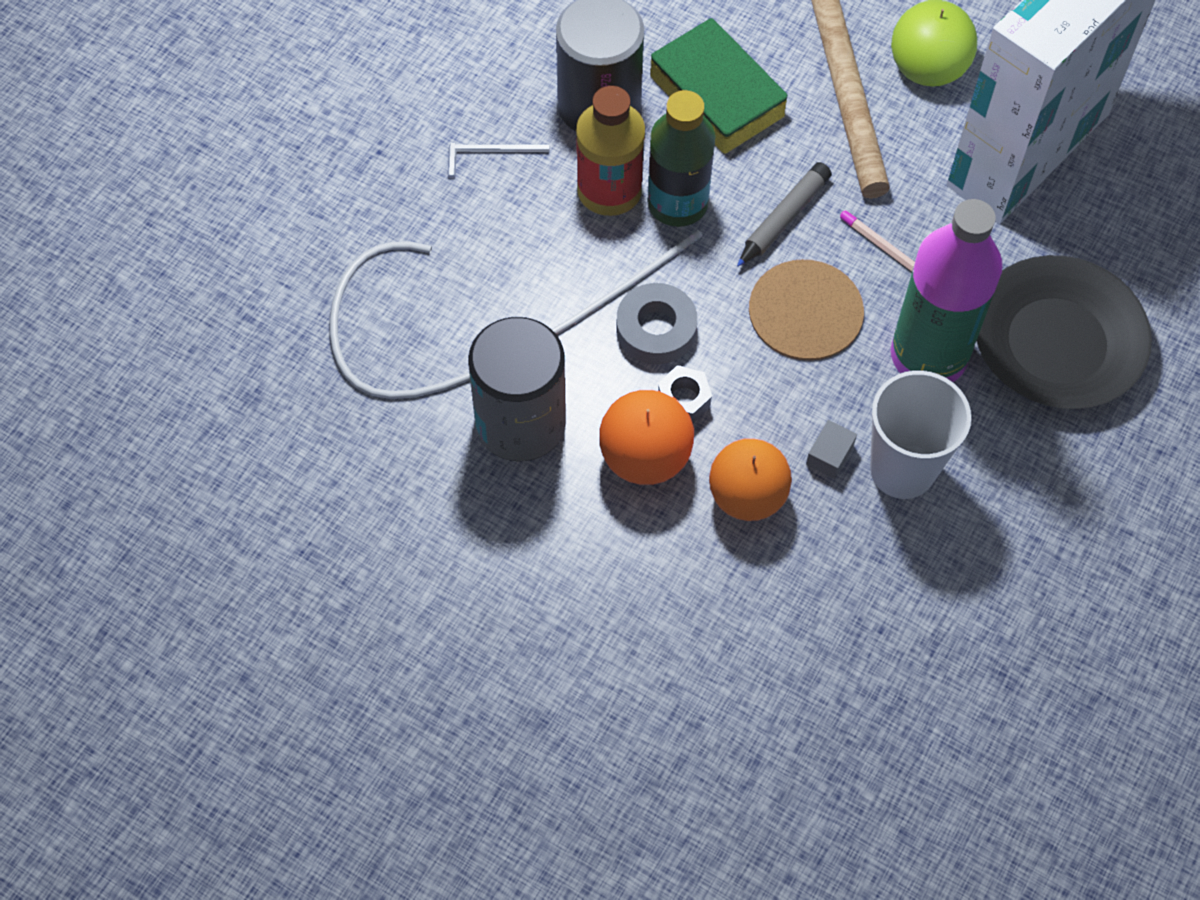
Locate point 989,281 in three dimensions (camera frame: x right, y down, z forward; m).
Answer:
(0.293, -0.127, 1.418)

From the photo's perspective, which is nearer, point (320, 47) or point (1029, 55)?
point (1029, 55)

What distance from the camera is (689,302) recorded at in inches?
61.34

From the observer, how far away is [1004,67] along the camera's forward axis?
1468 millimetres

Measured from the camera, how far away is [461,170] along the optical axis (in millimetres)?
1638

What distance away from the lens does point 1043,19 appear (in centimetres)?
144.9

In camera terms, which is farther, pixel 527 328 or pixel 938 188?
pixel 938 188

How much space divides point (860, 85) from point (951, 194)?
0.126 metres

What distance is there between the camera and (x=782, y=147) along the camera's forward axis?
5.418 ft

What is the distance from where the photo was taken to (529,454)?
59.03 inches

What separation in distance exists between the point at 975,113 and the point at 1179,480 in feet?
1.110

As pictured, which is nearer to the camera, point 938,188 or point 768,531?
point 768,531

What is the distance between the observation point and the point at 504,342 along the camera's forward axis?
1435 mm

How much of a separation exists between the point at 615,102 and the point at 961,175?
1.022ft

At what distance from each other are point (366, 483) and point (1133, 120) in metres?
0.748

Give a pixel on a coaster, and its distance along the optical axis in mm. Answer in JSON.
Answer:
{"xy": [806, 309], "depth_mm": 1573}

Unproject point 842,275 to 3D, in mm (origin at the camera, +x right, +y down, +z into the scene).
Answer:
(204, -147, 1588)

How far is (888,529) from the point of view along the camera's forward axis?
4.883ft

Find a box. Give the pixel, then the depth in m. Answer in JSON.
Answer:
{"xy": [1042, 93], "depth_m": 1.457}
